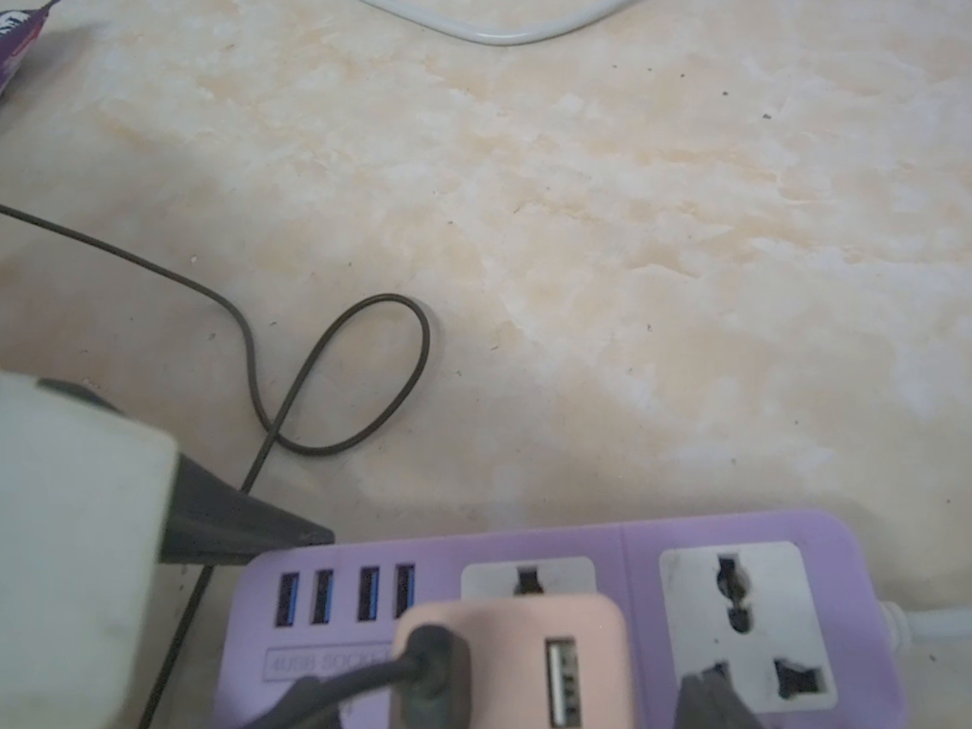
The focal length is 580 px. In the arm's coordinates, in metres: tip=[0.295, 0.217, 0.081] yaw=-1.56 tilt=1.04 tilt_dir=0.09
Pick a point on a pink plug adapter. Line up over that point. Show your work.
Pink plug adapter: pixel (552, 686)
Going straight down, the gripper lands at: (511, 672)
Gap right in the image ≈ 0.007 m
Gap up in the image ≈ -0.002 m
Image right, in the arm's axes = (cos(yaw), sin(yaw)) = (cos(-1.56), sin(-1.56)) = (0.011, -1.000)
Image up, in the arm's axes = (-sin(yaw), cos(yaw)) = (1.000, 0.011)
Move = gap right × image right + gap up × image up = 0.007 × (0.011, -1.000) + (-0.002) × (1.000, 0.011) = (-0.002, -0.007) m
Goal = tip + move = (0.295, 0.217) + (-0.002, -0.007) = (0.293, 0.210) m
Distance to move = √((-0.002)² + (-0.007)²) = 0.007 m
Already lined up (within 0.02 m)? 0.007 < 0.02, so yes
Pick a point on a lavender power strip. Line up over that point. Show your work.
Lavender power strip: pixel (301, 629)
Going straight down, the gripper lands at: (511, 672)
Gap right in the image ≈ -0.055 m
Gap up in the image ≈ 0.012 m
Image right, in the arm's axes = (cos(yaw), sin(yaw)) = (cos(-1.56), sin(-1.56)) = (0.011, -1.000)
Image up, in the arm's axes = (-sin(yaw), cos(yaw)) = (1.000, 0.011)
Move = gap right × image right + gap up × image up = -0.055 × (0.011, -1.000) + 0.012 × (1.000, 0.011) = (0.011, 0.055) m
Goal = tip + move = (0.295, 0.217) + (0.011, 0.055) = (0.306, 0.272) m
Distance to move = √(0.011² + 0.055²) = 0.056 m
Already lined up (within 0.02 m)? 0.056 ≥ 0.02, so no
